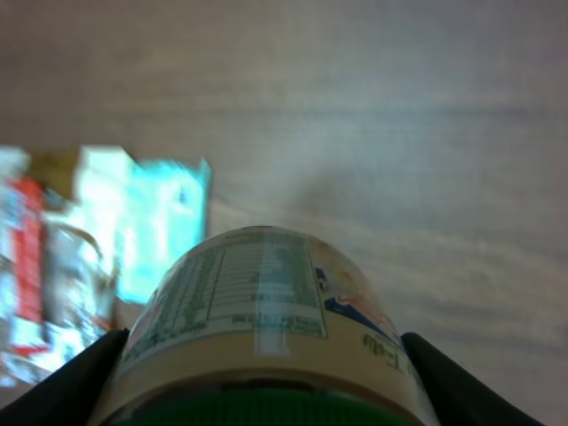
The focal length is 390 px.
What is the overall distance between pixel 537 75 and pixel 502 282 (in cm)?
17.4

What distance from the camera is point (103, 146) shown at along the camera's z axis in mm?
354

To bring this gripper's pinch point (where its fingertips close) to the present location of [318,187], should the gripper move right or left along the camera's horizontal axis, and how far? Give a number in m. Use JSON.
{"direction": "right", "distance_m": 0.034}

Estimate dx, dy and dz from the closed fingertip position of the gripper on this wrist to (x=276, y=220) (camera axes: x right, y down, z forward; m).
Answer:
(-0.003, -0.028, 0.249)

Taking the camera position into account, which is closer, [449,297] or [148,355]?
[148,355]

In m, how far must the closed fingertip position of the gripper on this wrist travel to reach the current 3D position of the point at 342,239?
0.251

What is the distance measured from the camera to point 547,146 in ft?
1.057

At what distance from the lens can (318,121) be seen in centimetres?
33.6

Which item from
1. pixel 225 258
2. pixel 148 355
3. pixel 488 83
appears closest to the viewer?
pixel 148 355

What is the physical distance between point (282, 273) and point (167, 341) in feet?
0.088

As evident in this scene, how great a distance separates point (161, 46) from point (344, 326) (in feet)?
1.134

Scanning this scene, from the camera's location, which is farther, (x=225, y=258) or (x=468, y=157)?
(x=468, y=157)

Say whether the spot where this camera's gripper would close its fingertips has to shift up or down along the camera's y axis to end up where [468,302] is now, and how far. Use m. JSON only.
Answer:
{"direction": "down", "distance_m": 0.042}

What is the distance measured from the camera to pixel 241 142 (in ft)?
1.125

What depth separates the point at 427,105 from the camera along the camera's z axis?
0.328 meters

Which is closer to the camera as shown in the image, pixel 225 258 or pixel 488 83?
pixel 225 258

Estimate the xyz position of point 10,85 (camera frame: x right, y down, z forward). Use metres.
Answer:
(-0.266, -0.124, 0.359)

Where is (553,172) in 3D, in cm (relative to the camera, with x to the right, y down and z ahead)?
(22.2, -3.4, 32.3)

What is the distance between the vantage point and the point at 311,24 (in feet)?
1.091

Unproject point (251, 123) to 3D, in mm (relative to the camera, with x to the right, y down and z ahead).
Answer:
(-29, -80, 341)

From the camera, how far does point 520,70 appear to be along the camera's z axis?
1.053 ft

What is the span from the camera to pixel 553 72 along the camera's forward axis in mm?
319

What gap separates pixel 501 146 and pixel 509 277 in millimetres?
111

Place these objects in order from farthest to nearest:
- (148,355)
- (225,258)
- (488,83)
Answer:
1. (488,83)
2. (225,258)
3. (148,355)

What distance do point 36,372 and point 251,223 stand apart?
0.241m

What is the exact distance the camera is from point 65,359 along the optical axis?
1.102ft

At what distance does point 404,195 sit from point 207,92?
0.643 ft
